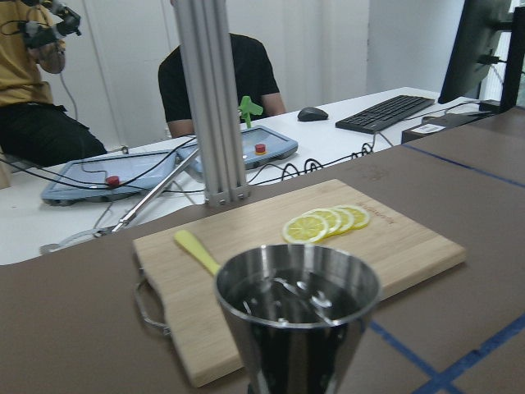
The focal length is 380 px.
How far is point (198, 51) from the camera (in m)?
0.48
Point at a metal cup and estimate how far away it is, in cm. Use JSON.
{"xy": [298, 303], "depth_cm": 13.4}
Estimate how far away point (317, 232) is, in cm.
46.6
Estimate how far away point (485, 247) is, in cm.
46.0
